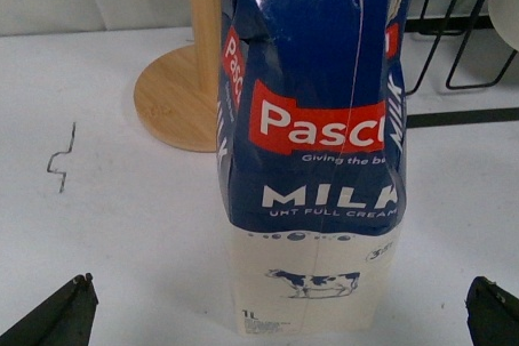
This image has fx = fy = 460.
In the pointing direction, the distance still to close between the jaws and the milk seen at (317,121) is 2.3 cm.
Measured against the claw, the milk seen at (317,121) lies right.
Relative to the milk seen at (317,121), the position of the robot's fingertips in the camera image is lower.
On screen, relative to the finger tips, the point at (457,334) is lower.
